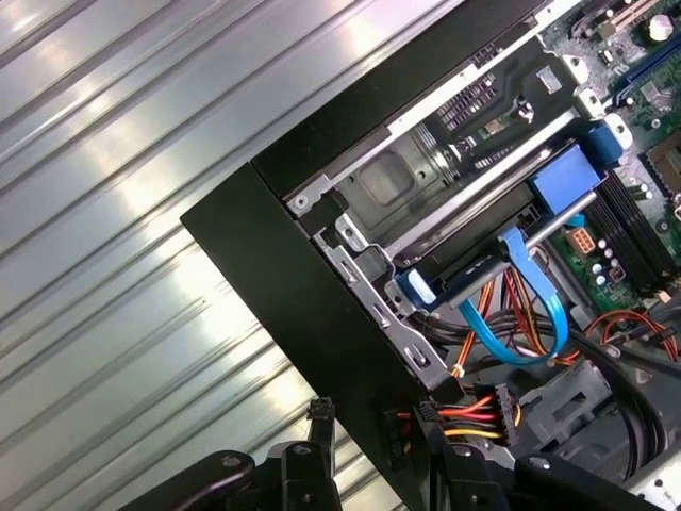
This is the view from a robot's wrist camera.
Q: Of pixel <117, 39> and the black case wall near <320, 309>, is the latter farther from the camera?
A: no
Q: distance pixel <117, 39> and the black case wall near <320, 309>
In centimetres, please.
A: The distance is about 29 centimetres.
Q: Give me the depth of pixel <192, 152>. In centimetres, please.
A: Roughly 33 centimetres.
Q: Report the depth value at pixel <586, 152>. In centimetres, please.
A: 19 centimetres from the camera.
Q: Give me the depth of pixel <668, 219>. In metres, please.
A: About 0.34 metres.
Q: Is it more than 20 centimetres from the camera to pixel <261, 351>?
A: yes
